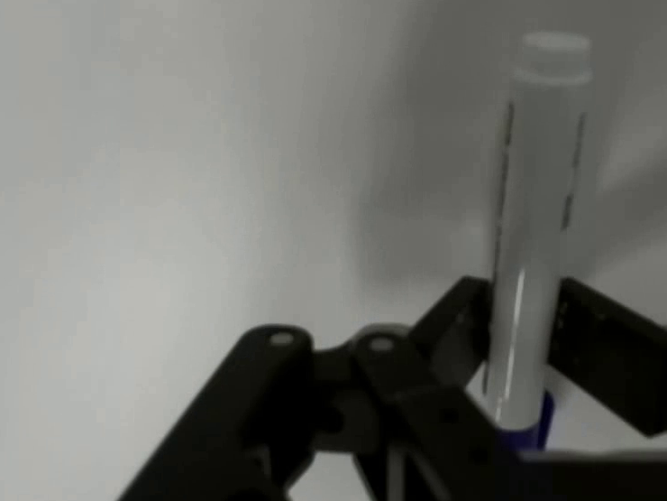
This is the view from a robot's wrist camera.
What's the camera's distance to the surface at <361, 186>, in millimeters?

Around 170 millimeters.

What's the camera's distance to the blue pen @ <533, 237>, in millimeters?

Around 141 millimeters.

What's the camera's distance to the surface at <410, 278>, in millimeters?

Around 184 millimeters.

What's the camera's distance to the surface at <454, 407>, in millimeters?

Around 100 millimeters.

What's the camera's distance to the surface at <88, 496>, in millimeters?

Around 248 millimeters.

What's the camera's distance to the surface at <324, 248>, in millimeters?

Around 181 millimeters.

